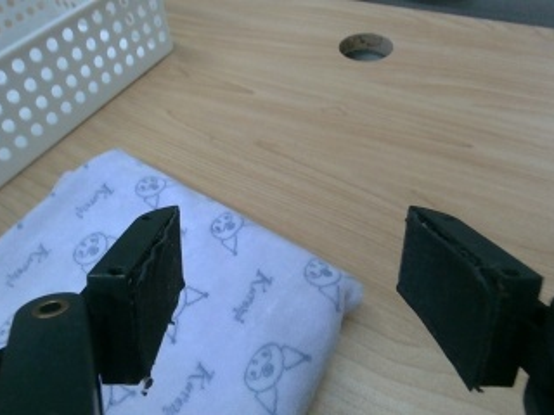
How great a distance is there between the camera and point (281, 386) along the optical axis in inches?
5.89

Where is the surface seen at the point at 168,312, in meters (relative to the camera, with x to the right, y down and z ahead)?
(-0.026, 0.025, 0.088)

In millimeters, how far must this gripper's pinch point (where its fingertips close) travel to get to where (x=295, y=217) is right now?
128

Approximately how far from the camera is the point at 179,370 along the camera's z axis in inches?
6.37

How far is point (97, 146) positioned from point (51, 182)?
0.046 metres

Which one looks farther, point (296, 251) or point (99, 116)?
point (99, 116)

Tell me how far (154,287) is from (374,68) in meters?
0.311

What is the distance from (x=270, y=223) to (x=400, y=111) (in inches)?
5.62

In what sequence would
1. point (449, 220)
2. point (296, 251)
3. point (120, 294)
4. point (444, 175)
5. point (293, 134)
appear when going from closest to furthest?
1. point (120, 294)
2. point (449, 220)
3. point (296, 251)
4. point (444, 175)
5. point (293, 134)

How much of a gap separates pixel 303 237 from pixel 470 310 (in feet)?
0.515

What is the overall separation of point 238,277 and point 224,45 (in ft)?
0.911

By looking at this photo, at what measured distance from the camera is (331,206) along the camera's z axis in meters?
0.244

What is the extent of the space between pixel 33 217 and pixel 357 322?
192mm

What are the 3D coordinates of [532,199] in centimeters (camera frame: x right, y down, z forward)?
(15.6, -0.5, 23.7)

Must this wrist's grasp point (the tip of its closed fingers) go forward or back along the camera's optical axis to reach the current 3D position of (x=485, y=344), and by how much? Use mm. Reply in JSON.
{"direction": "back", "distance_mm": 42}

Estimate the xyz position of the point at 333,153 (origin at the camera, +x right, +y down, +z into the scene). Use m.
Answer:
(0.040, -0.039, 0.273)

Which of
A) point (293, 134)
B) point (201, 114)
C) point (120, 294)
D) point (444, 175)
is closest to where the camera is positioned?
point (120, 294)

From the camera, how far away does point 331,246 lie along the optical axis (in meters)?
0.226

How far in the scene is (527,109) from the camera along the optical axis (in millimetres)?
287

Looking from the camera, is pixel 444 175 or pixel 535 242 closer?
pixel 535 242

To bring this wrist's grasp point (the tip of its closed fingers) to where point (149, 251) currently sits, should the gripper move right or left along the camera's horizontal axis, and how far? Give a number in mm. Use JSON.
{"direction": "left", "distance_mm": 30}

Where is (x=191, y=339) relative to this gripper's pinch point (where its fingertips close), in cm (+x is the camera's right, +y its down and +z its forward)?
(-4.2, 5.4, 5.7)

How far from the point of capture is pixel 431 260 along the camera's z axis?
0.288 feet

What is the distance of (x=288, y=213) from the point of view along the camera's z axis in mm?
243

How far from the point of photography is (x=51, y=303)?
0.065 m

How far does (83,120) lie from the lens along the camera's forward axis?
0.314m

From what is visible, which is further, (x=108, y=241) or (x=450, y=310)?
(x=108, y=241)
